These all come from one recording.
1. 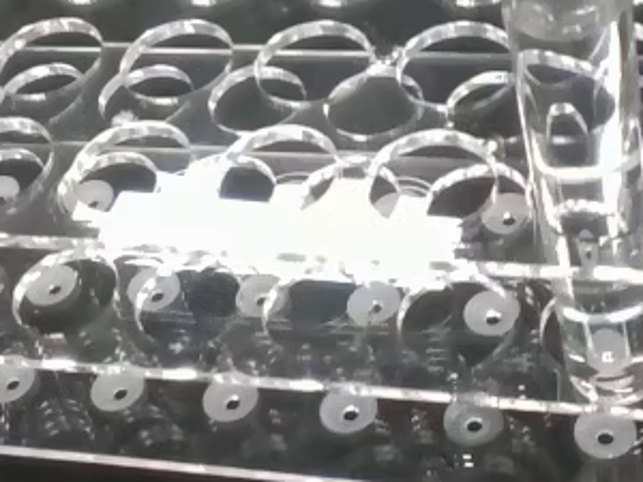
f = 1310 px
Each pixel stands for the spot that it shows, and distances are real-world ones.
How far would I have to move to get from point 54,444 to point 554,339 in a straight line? 10.4 centimeters.
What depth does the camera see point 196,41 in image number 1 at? 22.8 centimeters.
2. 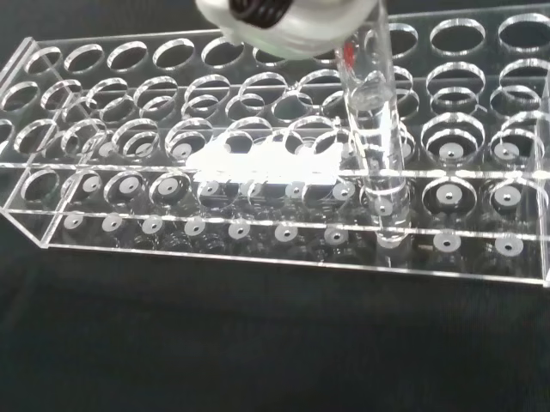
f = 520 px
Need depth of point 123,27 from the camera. 38.4 centimeters.
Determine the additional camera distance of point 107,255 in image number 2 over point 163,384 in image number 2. 4.6 centimeters.
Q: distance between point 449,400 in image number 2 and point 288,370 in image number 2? 6.1 centimeters.
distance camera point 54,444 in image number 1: 25.7 centimeters.
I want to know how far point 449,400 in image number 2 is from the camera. 19.2 centimeters.
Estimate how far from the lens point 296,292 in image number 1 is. 22.4 centimeters.
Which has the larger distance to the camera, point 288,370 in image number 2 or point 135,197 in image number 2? Point 135,197 in image number 2.
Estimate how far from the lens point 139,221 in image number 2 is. 27.2 centimeters.
